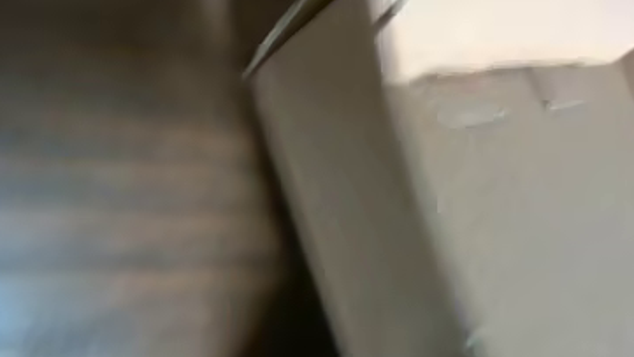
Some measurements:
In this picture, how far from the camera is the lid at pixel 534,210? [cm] 16.5 centimetres.
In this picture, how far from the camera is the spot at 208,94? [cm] 12.9 centimetres.
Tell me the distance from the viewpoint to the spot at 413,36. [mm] 131 millimetres.
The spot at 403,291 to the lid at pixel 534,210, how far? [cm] 7.1 centimetres.
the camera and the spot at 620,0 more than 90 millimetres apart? Yes.
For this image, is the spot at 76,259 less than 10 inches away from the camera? Yes.
